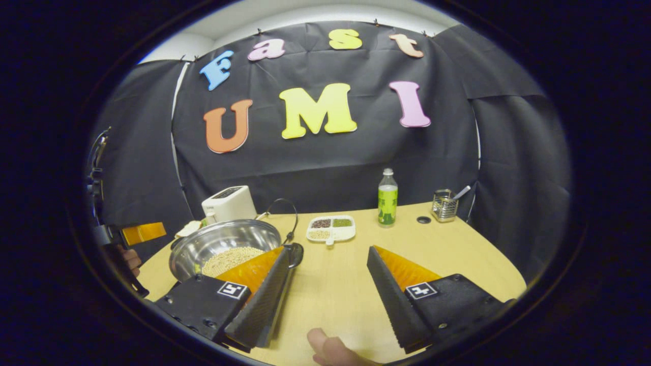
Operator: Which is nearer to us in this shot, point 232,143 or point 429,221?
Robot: point 429,221
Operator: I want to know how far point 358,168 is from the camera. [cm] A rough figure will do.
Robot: 75 centimeters
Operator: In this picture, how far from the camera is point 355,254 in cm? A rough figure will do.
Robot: 41 centimeters
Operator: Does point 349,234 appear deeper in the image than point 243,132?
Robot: no
